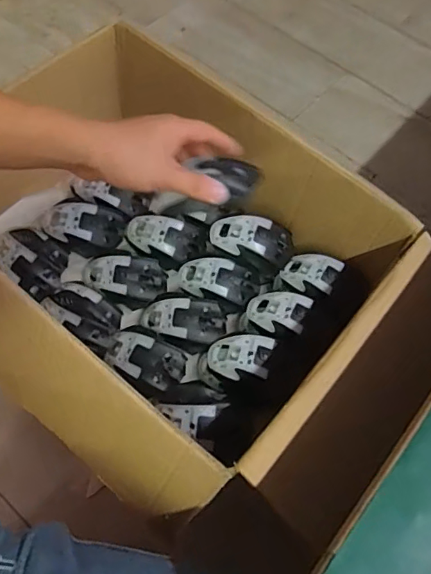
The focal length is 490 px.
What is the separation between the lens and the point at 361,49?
4.884 feet

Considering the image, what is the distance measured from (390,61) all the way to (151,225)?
3.707ft

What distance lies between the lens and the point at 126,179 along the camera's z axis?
440 mm

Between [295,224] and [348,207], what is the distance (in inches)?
4.49

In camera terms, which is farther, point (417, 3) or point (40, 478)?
point (417, 3)

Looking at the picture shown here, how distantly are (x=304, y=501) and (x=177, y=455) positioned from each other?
11.6cm

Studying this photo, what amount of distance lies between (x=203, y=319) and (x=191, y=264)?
3.57 inches

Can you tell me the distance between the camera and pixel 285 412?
456mm

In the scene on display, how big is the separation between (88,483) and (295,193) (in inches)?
27.01

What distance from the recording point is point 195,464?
1.431 feet

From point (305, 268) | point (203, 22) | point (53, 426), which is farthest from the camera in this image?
point (203, 22)

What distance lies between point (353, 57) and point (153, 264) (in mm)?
1146

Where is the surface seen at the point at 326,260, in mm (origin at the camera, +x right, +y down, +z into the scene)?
(150, -36, 666)

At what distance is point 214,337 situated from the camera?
0.656 meters

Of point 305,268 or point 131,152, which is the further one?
point 305,268

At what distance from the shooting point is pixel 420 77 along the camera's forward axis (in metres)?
1.426

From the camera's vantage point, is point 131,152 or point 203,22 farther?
point 203,22

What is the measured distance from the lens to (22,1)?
155.0cm

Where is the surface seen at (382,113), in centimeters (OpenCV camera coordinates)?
(47.2, -49.0, 138.7)

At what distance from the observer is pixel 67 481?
0.970 meters

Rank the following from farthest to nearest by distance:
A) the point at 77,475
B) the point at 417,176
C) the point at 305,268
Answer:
the point at 417,176
the point at 77,475
the point at 305,268

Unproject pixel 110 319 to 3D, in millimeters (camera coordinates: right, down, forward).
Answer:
(-146, 45, 687)

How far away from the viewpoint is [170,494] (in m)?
0.495
